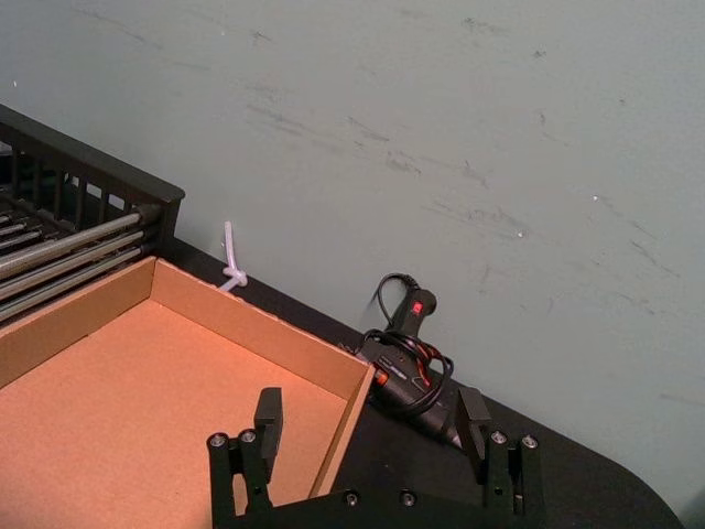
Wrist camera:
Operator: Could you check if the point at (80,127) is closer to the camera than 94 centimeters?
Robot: Yes
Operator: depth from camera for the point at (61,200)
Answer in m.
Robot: I'd estimate 0.374 meters.
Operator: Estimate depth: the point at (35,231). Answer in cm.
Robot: Its depth is about 36.5 centimeters.
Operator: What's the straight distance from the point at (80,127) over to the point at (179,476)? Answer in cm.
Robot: The distance is about 40.7 centimeters.
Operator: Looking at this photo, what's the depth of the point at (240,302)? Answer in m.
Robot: Depth: 0.342 meters.
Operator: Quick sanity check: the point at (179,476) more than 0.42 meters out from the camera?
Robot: No
